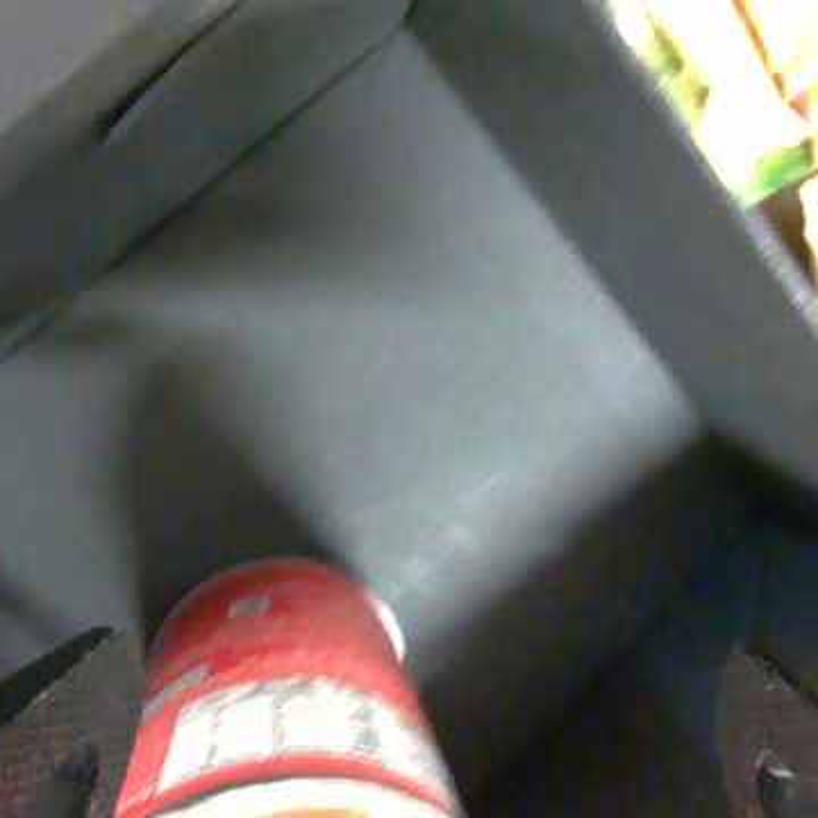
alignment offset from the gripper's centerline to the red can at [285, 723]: Left: 2.1 cm and down: 2.4 cm.
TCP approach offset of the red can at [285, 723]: 1.2 cm.
